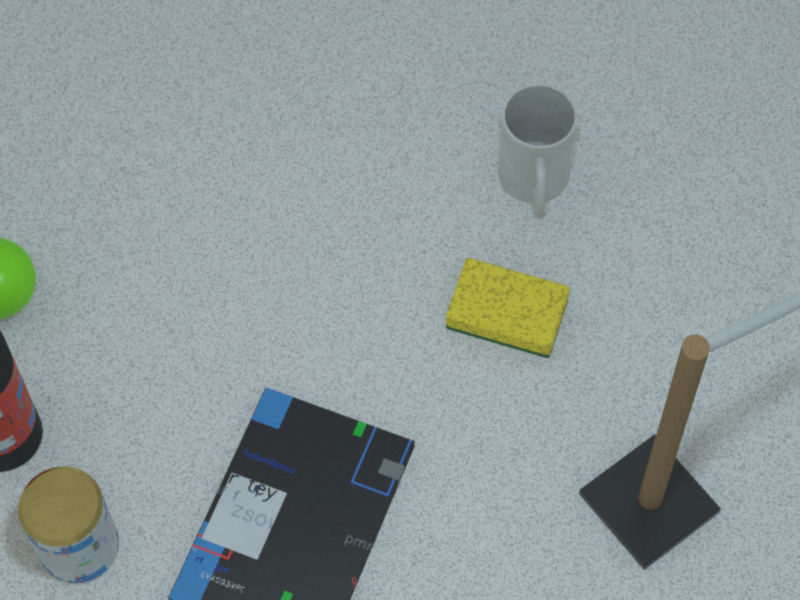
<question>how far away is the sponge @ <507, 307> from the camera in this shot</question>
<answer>about 1.87 metres</answer>
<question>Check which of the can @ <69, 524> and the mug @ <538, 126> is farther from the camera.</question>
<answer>the mug</answer>
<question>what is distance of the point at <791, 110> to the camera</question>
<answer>about 2.00 metres</answer>
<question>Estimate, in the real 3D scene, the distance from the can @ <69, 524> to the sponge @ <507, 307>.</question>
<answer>about 0.47 metres</answer>
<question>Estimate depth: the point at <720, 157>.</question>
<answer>about 1.97 metres</answer>
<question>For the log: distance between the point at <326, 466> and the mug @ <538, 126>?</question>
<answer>about 0.41 metres</answer>
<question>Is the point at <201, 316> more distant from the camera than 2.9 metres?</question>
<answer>no</answer>
